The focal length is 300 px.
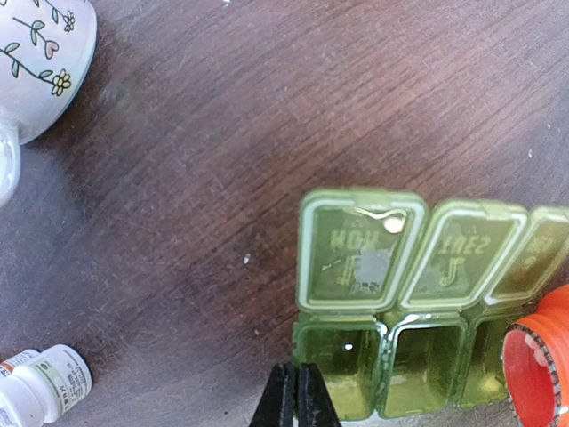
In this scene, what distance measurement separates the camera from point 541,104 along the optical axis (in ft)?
0.33

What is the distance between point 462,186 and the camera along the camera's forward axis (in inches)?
4.09

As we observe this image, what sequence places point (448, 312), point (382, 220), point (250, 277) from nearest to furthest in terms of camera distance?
point (382, 220) → point (448, 312) → point (250, 277)

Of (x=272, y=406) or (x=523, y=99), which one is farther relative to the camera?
(x=523, y=99)

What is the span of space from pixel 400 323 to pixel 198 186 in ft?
0.28

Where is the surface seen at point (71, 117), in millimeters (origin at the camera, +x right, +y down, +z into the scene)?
(-104, -49, 109)

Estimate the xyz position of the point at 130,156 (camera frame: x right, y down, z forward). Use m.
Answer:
(-0.066, -0.027, 0.109)

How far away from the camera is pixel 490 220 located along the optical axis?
6.1 cm

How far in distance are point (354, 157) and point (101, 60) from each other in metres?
0.12

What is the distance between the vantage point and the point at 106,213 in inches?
4.32

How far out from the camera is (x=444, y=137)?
10.4 centimetres

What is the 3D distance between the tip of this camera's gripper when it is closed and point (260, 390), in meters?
0.03

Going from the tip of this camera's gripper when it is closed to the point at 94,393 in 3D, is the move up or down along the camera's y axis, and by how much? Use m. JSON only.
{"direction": "down", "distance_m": 0.035}

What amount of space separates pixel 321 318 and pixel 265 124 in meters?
0.07

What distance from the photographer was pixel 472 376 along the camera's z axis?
8.9cm

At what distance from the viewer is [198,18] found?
0.348 ft

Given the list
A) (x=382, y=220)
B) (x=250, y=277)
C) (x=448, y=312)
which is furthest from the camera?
(x=250, y=277)

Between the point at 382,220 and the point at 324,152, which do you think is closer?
the point at 382,220

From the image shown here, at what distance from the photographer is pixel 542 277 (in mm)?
76

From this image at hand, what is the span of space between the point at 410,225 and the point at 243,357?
8.3 centimetres

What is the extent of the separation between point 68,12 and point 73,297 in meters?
0.13

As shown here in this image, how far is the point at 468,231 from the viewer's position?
64 mm

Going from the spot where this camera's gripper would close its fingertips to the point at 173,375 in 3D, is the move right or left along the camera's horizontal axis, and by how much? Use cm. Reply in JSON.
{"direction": "left", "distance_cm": 5.2}

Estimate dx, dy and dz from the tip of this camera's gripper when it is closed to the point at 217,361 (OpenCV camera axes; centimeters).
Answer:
(-3.1, 0.3, 1.7)

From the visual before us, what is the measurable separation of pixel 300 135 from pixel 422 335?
0.09 metres

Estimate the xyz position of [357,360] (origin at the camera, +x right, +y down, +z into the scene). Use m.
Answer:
(0.024, 0.051, 0.100)
